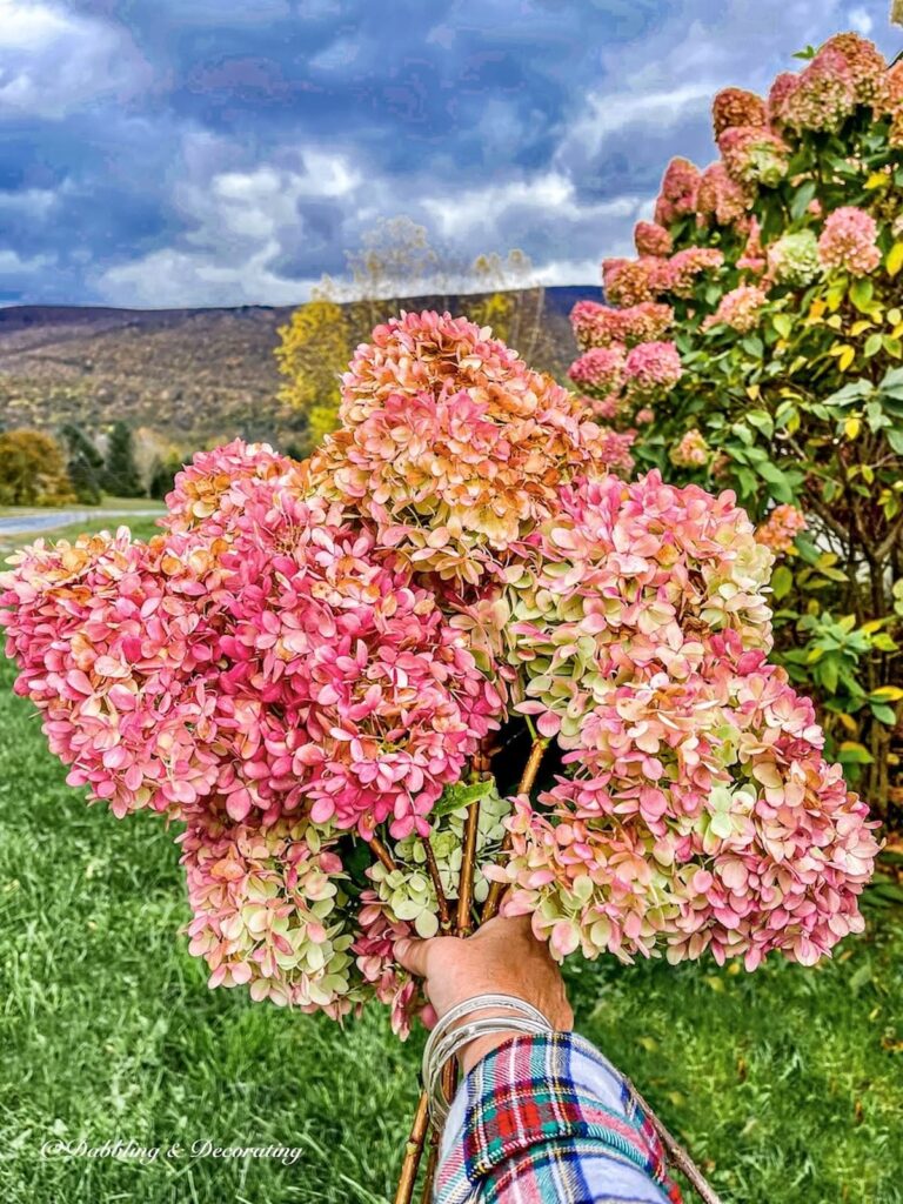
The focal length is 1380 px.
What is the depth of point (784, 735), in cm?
65.5
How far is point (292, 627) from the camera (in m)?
0.636
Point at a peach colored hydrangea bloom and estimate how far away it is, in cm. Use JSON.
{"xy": [450, 446], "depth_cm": 66.2}
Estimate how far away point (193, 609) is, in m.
0.658
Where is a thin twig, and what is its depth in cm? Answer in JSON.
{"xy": [507, 842], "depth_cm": 68.7}
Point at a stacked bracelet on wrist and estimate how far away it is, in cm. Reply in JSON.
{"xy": [469, 1032], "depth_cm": 62.9}
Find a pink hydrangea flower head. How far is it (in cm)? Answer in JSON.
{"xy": [696, 828], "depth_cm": 63.8}
